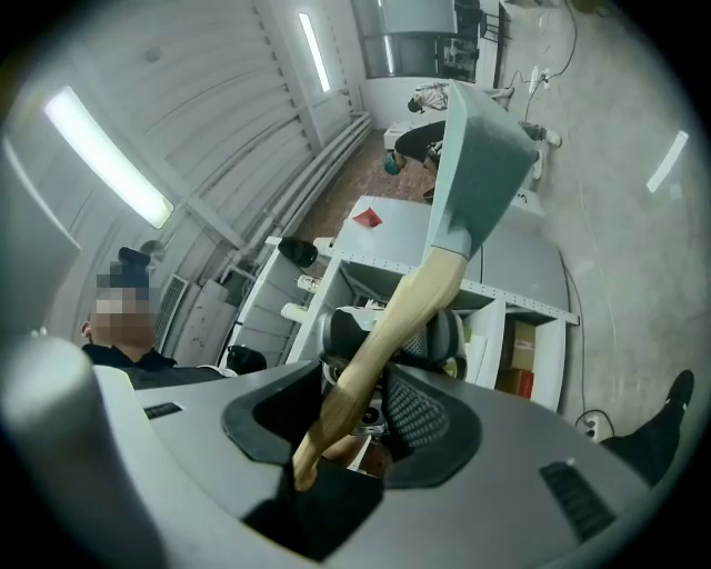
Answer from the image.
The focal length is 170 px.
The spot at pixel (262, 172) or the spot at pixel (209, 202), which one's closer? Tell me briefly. The spot at pixel (209, 202) is nearer the lens.
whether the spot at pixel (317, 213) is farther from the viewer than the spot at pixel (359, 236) yes
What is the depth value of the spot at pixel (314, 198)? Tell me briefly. I'd estimate 227 cm.
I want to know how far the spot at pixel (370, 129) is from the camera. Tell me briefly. Depth: 323 cm.
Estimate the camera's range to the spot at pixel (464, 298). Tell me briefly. That's 81 cm.
